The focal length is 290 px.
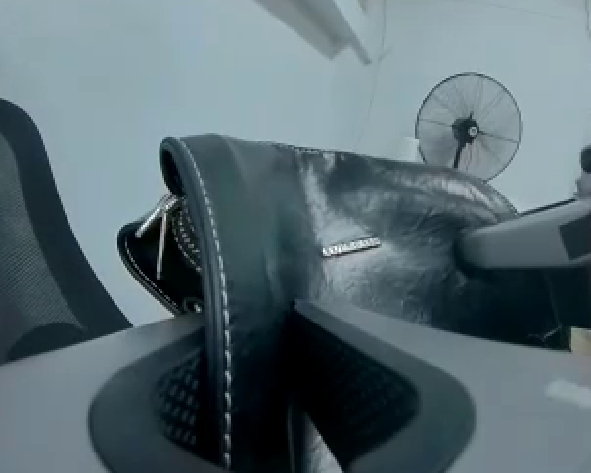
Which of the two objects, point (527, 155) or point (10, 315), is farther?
point (527, 155)

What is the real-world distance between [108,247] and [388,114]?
2.129 m

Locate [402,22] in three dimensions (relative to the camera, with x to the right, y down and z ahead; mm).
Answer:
(878, -1615, 1844)

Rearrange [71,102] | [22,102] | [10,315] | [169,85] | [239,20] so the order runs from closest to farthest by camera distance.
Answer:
[10,315], [22,102], [71,102], [169,85], [239,20]

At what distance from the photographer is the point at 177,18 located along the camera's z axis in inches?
20.82

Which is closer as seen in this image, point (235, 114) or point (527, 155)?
point (235, 114)

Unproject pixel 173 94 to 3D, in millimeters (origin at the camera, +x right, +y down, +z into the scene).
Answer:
(-302, -342, 628)

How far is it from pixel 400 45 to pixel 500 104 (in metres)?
0.878

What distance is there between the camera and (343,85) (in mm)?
1758

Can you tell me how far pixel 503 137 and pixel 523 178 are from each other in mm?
428

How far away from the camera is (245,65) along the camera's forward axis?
84.5cm

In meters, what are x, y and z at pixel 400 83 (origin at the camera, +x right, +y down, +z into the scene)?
(0.833, -1.145, 2.005)

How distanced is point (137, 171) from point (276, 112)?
715 millimetres

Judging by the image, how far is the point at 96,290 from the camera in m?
0.365

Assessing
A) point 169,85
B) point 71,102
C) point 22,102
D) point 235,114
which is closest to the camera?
point 22,102

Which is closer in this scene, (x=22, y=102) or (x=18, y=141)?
(x=18, y=141)

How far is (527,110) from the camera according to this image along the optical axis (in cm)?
172.2

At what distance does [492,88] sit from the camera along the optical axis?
158.0cm

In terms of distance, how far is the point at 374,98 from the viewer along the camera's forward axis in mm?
2114

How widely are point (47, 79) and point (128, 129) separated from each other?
0.694 ft

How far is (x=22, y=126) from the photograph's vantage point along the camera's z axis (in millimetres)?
278

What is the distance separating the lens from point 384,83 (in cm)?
205.0

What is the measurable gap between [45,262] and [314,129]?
1.515 metres
